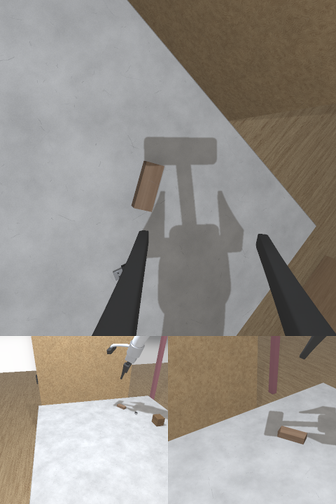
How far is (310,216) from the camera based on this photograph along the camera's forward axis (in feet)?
5.032

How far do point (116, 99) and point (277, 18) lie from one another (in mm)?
513

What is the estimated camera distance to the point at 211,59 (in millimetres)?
966

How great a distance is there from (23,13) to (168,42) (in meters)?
0.841

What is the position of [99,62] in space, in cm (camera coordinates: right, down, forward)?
(-8.2, -12.7, 34.0)

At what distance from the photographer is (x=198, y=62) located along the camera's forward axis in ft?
3.391

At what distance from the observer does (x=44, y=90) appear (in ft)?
1.061

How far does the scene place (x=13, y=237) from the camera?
32.4cm

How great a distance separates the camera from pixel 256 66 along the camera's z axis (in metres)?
0.827

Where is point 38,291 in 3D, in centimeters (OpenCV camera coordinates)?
(-15.3, 14.6, 33.7)

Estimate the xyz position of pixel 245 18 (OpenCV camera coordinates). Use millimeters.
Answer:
(201, -389, 715)

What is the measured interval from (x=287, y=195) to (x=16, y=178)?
15.20 inches

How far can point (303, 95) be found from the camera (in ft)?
2.556

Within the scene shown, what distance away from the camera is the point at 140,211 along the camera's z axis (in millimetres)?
369

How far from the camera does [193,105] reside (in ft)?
1.255
